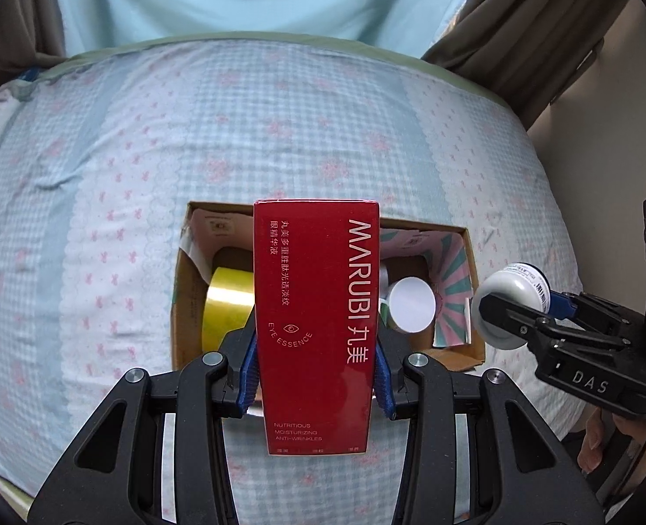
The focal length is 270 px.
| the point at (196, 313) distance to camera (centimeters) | 24 |
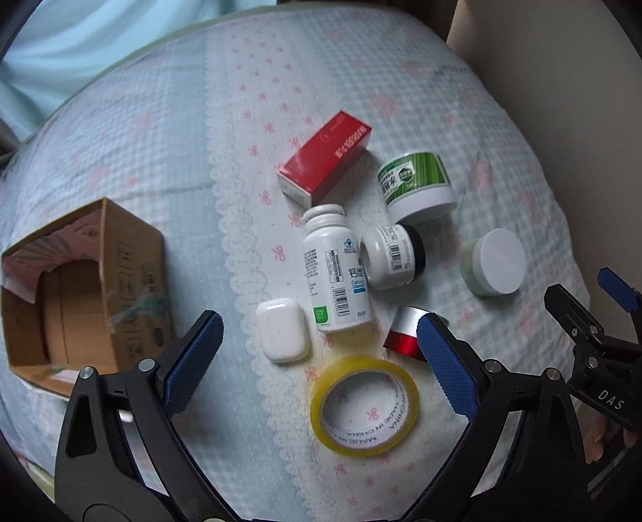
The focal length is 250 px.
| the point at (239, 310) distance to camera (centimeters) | 23 |
